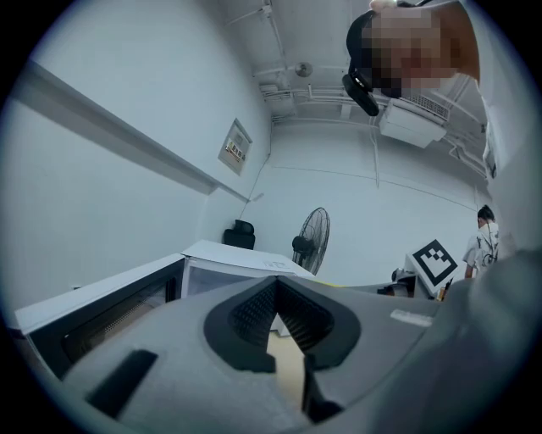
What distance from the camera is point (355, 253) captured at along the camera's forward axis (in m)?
1.41

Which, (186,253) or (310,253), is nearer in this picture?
(186,253)

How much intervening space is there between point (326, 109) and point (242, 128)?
1556 mm

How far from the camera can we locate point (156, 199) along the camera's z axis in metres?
0.79

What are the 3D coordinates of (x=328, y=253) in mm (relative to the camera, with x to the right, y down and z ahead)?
(684, 472, 1494)

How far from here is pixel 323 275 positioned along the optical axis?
1.45 m

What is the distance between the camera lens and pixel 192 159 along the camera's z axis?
890mm

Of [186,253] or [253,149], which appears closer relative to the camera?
[186,253]

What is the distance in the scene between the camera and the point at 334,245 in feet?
4.90

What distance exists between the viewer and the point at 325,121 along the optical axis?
1781mm

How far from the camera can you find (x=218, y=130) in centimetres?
104.2

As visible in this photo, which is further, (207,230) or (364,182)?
(364,182)

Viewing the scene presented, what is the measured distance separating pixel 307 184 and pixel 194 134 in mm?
1455

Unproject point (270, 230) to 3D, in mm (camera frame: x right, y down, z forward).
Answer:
(-38, 218, 1759)

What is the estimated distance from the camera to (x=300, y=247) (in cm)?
122.4

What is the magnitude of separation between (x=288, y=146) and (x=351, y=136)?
1.04 metres

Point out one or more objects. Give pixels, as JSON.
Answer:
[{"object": "open microwave door", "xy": [102, 314]}]

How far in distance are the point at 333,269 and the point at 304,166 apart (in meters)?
1.47
